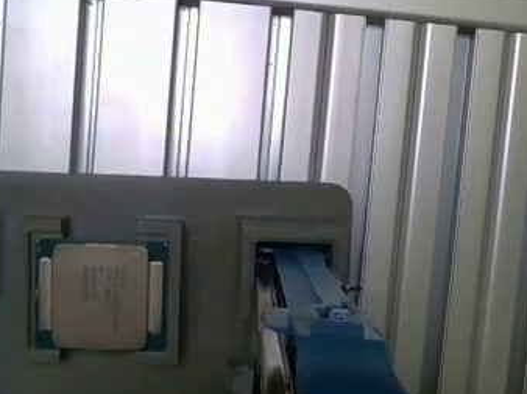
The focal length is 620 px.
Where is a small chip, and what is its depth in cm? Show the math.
Position in the image: (99, 279)
Endpoints: (100, 245), (100, 349)
Size in pixels = 349 - 245 = 104 px
Actual size ≈ 4.2 cm
Distance = focal length * actual size / size in pixels = 620 * 4.2 / 104 = 25.0 cm
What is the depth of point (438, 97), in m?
0.267
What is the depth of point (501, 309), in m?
0.277
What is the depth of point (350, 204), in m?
0.264
